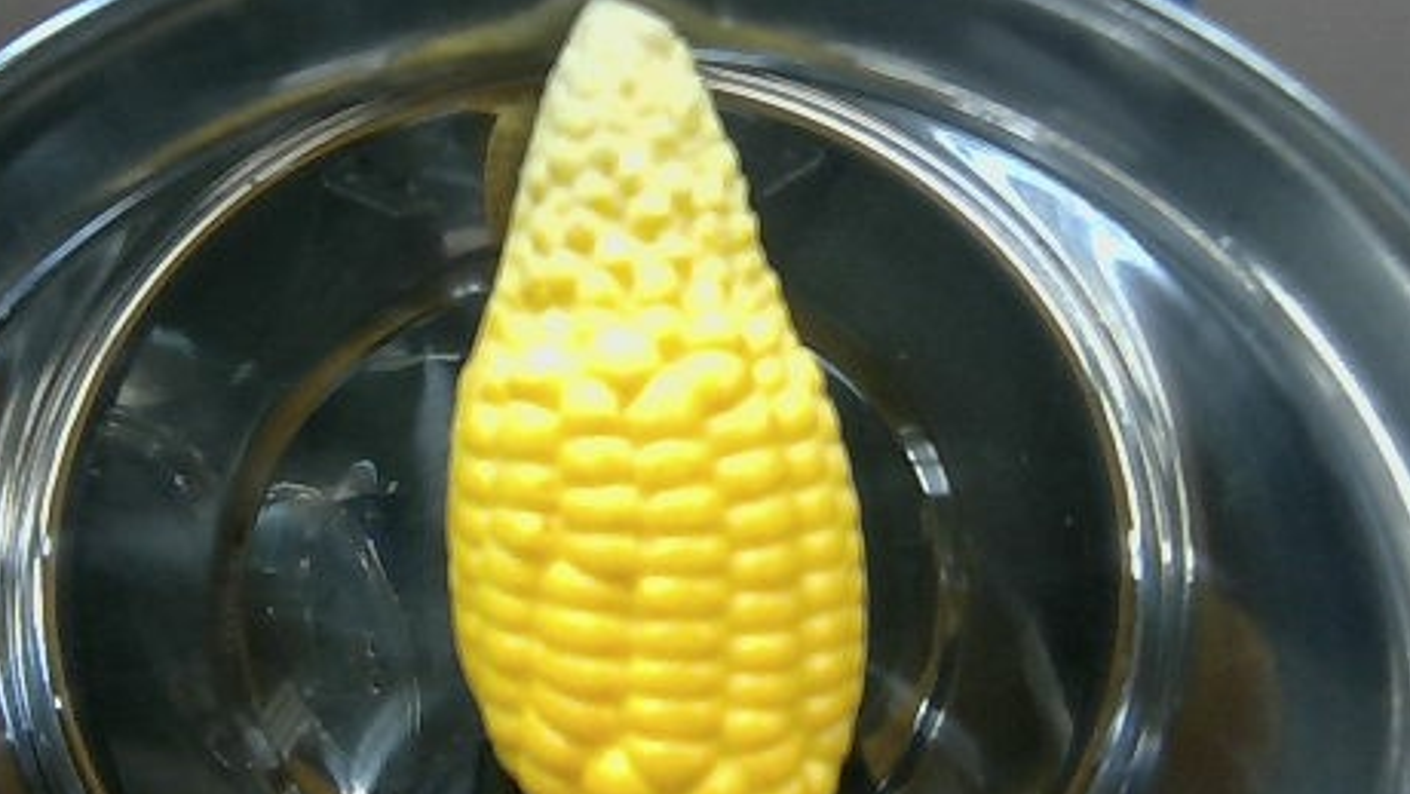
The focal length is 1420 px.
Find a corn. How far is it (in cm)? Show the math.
Position in the image: (657, 568)
Edges: (448, 522), (856, 517)
Apparent size = sqrt((856 - 448)^2 + (522 - 517)^2) = 408 px
Actual size: about 3.8 cm
Depth = focal length * actual size / apparent size = 1420 * 3.8 / 408 = 13.2 cm
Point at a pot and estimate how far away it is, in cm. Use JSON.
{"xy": [26, 663], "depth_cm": 22.4}
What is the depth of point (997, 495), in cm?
24.3
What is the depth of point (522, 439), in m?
0.13
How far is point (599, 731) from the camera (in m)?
0.13
